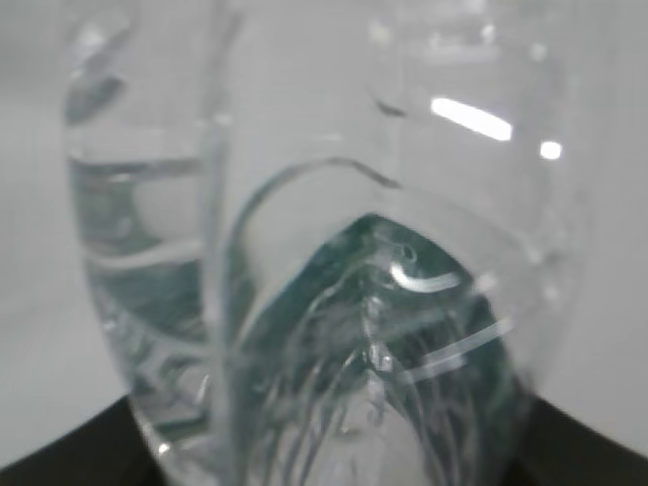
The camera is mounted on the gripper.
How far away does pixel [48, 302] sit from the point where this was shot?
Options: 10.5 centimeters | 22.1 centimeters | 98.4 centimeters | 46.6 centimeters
22.1 centimeters
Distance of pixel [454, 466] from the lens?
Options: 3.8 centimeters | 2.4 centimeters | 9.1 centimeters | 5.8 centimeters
9.1 centimeters
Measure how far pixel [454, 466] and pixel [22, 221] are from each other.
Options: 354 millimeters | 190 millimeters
190 millimeters
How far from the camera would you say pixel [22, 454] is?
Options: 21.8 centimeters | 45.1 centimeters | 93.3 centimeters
21.8 centimeters
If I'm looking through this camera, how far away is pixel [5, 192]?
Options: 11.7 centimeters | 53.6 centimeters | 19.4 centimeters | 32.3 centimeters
19.4 centimeters
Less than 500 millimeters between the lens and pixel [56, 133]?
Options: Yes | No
Yes
